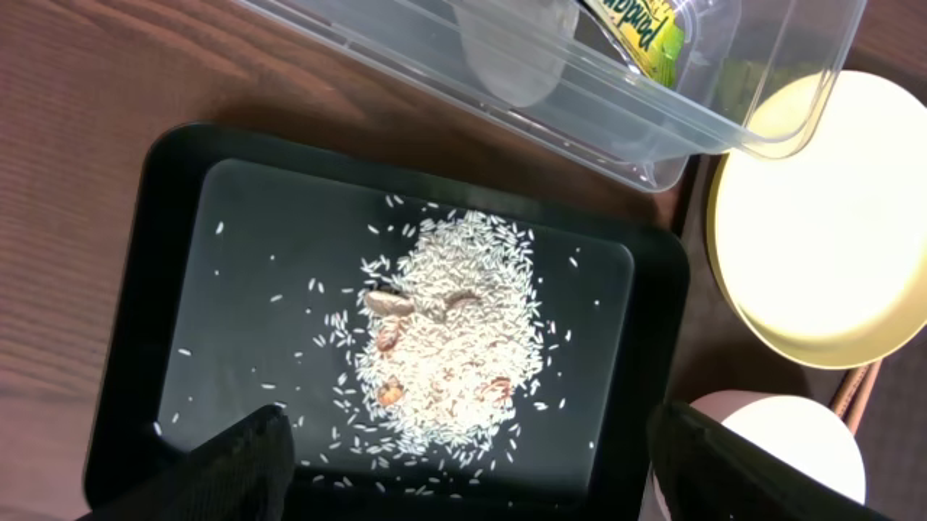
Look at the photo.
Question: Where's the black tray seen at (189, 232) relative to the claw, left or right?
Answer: left

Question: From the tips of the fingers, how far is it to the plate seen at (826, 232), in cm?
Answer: 32.7 cm

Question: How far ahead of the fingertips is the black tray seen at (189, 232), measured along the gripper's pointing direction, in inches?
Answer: 6.0 in

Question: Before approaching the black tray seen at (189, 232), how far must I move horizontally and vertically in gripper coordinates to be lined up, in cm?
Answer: left 14.3 cm and down 2.0 cm

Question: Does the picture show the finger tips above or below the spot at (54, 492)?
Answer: above

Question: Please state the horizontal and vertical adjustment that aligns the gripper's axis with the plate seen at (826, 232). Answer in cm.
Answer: right 24.0 cm and down 4.7 cm

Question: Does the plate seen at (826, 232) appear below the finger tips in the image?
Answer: no

